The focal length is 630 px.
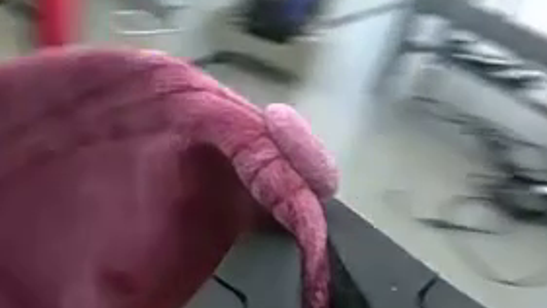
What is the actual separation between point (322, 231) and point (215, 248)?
0.034m

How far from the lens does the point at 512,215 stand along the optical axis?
7.833 feet

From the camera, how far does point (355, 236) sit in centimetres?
8.8

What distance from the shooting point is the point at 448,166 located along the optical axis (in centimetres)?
256.1

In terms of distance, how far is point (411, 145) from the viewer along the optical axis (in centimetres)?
262.0

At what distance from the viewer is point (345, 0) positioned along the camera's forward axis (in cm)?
365.1

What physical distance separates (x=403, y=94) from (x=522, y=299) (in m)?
1.205

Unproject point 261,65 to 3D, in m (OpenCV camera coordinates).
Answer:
(-0.058, -0.411, 2.890)

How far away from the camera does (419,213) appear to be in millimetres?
2266

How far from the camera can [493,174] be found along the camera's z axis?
8.466 feet

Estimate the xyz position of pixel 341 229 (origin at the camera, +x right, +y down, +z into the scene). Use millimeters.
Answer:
(9, 11, 91)

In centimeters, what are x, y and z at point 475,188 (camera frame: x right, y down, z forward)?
(77.2, 12.7, 247.4)

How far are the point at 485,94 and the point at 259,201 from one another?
10.472ft

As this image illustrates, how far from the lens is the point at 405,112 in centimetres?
283.6

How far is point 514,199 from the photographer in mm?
2415
